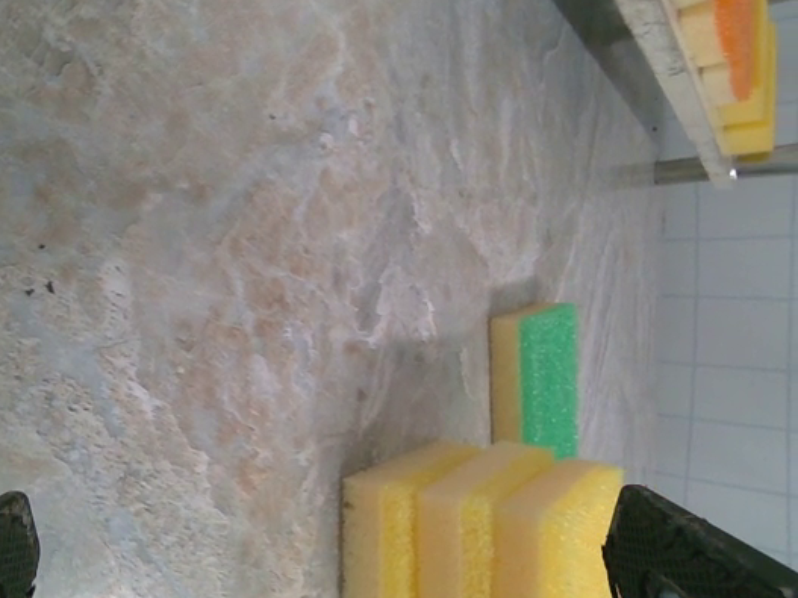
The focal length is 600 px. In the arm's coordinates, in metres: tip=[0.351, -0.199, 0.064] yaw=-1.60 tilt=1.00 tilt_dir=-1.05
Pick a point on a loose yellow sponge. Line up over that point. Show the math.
Loose yellow sponge: pixel (483, 559)
Spot straight below the gripper: (118, 466)
Gap right in the picture ≈ 0.091 m
Gap up in the picture ≈ -0.040 m
Picture right, in the arm's axes = (cos(yaw), sin(yaw)) = (cos(-1.60), sin(-1.60)) = (-0.029, -1.000)
Picture up, in the arm's axes = (-sin(yaw), cos(yaw)) = (1.000, -0.029)
Move = gap right × picture right + gap up × picture up = 0.091 × (-0.029, -1.000) + (-0.040) × (1.000, -0.029) = (-0.043, -0.090) m
Target = tip + move = (0.351, -0.199) + (-0.043, -0.090) = (0.308, -0.289) m
Distance to move = √((-0.043)² + (-0.090)²) = 0.100 m
Lined up before the move (within 0.02 m)? 0.100 ≥ 0.02, so no
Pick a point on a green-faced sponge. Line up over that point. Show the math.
Green-faced sponge: pixel (542, 376)
Spot straight below the gripper: (118, 466)
Gap right in the picture ≈ 0.214 m
Gap up in the picture ≈ -0.001 m
Picture right, in the arm's axes = (cos(yaw), sin(yaw)) = (cos(-1.60), sin(-1.60)) = (-0.029, -1.000)
Picture up, in the arm's axes = (-sin(yaw), cos(yaw)) = (1.000, -0.029)
Move = gap right × picture right + gap up × picture up = 0.214 × (-0.029, -1.000) + (-0.001) × (1.000, -0.029) = (-0.007, -0.214) m
Target = tip + move = (0.351, -0.199) + (-0.007, -0.214) = (0.344, -0.413) m
Distance to move = √((-0.007)² + (-0.214)²) = 0.214 m
Lined up before the move (within 0.02 m)? 0.214 ≥ 0.02, so no
